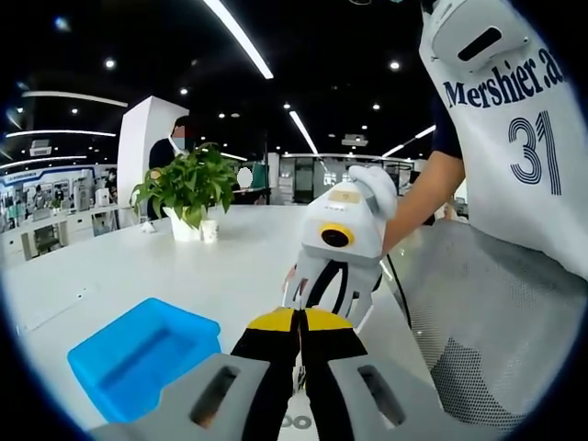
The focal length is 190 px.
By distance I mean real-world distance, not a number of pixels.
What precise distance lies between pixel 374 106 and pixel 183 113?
148.27 inches

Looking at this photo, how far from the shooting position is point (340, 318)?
9.3 cm

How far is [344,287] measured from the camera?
171 mm

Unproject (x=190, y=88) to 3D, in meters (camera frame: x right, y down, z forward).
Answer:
(-1.854, -2.311, 2.399)

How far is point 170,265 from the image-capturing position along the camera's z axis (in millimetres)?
406

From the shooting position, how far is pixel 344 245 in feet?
0.501

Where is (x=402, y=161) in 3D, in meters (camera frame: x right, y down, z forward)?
(3.179, -1.810, 5.011)

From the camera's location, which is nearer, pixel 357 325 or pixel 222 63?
pixel 357 325

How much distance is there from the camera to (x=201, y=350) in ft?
0.455

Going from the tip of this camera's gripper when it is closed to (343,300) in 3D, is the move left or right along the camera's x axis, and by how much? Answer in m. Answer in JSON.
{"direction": "right", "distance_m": 0.038}

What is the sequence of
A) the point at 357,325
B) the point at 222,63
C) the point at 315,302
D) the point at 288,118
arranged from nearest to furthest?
the point at 357,325
the point at 315,302
the point at 222,63
the point at 288,118

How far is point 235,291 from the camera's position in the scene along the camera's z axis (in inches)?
13.04

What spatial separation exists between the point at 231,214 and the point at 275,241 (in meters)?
0.688

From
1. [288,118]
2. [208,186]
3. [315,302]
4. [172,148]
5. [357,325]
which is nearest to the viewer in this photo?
[357,325]

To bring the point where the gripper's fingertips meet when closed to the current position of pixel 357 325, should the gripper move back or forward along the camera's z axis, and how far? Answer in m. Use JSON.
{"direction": "forward", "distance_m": 0.029}

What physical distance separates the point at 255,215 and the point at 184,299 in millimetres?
962

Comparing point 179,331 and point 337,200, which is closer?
point 337,200

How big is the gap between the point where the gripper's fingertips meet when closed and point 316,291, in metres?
0.062

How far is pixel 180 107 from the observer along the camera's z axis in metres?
2.683

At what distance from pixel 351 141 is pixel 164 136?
428.0cm

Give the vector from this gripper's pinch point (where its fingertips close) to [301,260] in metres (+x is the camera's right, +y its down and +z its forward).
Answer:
(0.001, -0.019, 0.078)

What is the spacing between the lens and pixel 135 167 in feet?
7.059

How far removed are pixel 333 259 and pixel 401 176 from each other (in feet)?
19.407

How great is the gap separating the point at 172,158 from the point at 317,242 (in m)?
1.355

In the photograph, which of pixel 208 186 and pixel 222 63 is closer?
pixel 208 186

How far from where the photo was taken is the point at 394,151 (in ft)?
16.209

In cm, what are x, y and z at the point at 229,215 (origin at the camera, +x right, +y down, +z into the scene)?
(-44.1, -3.9, 120.5)
